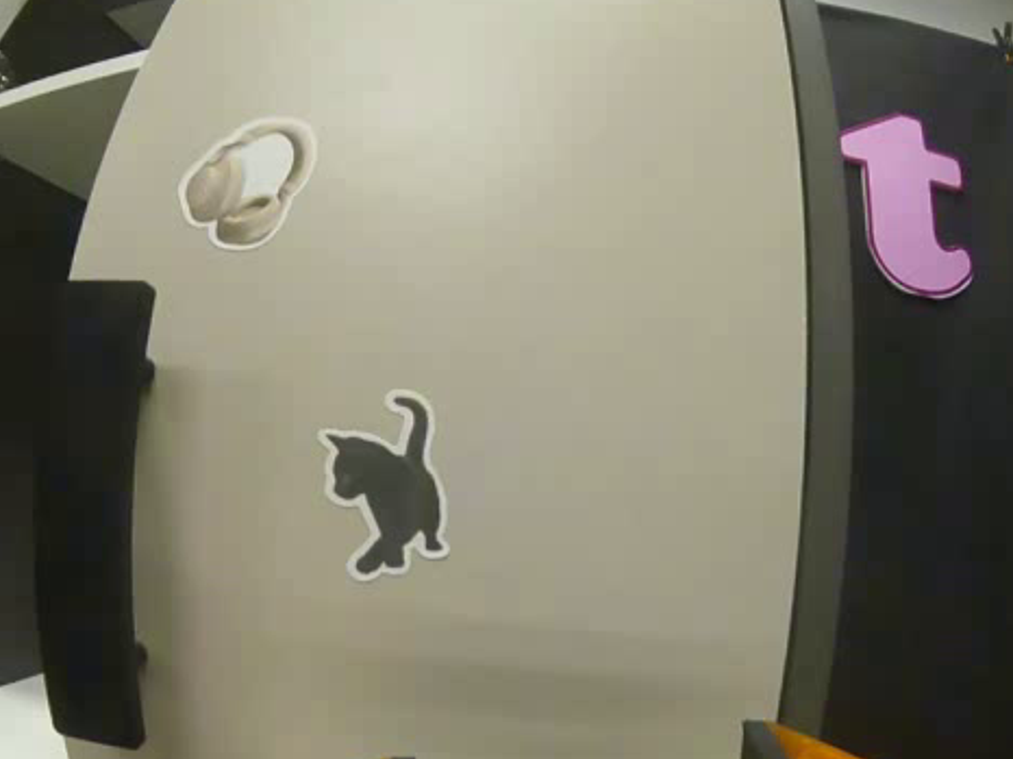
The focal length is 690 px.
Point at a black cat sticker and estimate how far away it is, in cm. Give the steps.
Location: (374, 475)
Edges: (326, 495), (436, 476)
Apparent size = √((436 − 326)² + (495 − 476)²) = 112 px
Actual size ≈ 3.6 cm
Depth = focal length × actual size / apparent size = 690 × 3.6 / 112 = 22.2 cm
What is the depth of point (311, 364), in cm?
20.9
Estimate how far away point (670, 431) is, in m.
0.22
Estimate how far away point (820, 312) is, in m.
0.22
